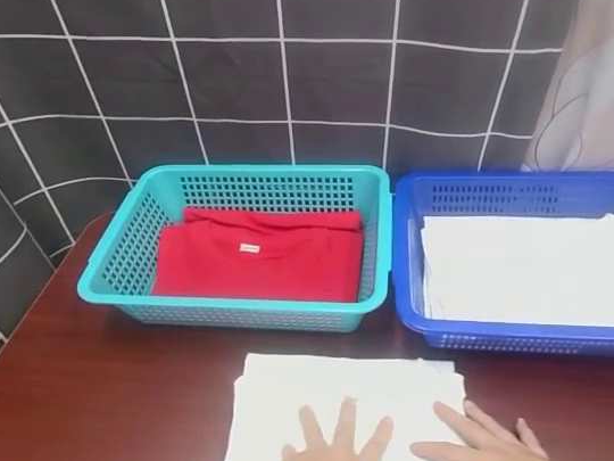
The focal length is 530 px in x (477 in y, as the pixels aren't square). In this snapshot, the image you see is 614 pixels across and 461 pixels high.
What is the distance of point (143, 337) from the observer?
25.67 inches

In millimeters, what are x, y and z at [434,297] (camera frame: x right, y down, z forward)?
(150, 87, 637)

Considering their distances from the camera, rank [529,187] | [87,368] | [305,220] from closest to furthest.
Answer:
[87,368] → [529,187] → [305,220]

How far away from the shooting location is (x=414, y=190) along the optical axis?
2.304ft

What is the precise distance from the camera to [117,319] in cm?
67.5

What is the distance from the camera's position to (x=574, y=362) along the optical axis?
1.967 feet

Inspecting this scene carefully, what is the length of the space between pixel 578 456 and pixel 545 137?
0.391 m

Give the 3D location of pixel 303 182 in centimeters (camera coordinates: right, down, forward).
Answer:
(-0.5, -7.4, 74.4)

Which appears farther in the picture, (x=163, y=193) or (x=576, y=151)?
(x=163, y=193)

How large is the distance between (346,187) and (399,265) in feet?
0.601

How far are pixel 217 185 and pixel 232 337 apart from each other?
24.7cm

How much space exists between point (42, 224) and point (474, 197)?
0.626 metres

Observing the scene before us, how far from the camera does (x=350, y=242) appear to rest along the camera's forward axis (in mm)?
730

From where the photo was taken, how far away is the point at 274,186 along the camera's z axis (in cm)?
76.2

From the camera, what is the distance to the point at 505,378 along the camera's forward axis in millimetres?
595

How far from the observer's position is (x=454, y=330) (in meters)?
0.556

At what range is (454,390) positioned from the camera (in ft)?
1.888

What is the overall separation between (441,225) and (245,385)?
32.9 centimetres

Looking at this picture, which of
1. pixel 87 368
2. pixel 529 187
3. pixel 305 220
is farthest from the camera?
pixel 305 220

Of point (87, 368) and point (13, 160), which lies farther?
point (13, 160)

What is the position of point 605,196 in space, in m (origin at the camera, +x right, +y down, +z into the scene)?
(0.378, -0.048, 0.669)

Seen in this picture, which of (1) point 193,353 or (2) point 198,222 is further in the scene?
(2) point 198,222

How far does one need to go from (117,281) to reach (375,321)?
31.8 cm
